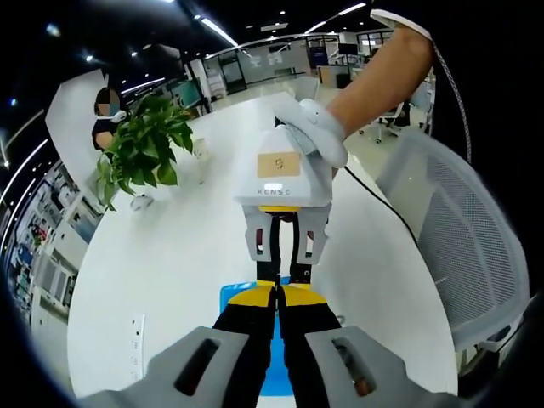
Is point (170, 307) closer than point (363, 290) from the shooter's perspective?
No

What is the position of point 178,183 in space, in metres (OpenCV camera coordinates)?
(-0.364, -0.082, 0.601)

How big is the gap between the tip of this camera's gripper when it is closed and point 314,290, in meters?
0.174

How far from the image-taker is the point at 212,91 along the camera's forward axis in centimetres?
528.7

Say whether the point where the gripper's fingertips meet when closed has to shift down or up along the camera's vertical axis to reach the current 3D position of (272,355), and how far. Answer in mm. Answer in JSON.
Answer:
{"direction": "down", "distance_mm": 159}

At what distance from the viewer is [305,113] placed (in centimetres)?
9.6

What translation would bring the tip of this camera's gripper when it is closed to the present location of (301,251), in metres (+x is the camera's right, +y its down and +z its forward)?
(0.021, -0.013, 0.055)

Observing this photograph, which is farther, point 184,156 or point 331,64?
point 331,64

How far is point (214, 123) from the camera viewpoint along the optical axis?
3.524ft

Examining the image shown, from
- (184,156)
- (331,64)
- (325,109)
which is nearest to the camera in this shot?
(325,109)

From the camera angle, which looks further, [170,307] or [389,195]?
[389,195]

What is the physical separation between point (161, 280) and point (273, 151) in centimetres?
39.4

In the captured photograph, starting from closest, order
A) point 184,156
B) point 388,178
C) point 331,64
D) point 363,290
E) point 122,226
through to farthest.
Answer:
point 363,290
point 388,178
point 122,226
point 184,156
point 331,64

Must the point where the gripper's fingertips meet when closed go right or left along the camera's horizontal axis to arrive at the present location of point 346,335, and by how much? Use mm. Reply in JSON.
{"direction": "right", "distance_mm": 23}

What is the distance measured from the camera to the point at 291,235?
1.133ft

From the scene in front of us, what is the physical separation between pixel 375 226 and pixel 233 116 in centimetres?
110.7

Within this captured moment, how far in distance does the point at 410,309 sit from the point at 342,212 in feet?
0.776

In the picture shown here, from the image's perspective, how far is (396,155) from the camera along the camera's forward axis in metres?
0.325

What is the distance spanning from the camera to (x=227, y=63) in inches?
181.34

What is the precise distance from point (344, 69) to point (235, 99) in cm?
320.9

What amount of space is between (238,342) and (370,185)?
0.427 metres

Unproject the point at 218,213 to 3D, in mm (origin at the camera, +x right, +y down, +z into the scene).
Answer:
(-146, 22, 434)

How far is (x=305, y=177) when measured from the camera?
4.04 inches

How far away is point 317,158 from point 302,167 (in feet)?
0.061

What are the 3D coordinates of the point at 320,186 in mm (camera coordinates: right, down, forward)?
(27, -12, 110)

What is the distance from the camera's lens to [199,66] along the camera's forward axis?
443.8 centimetres

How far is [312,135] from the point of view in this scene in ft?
0.329
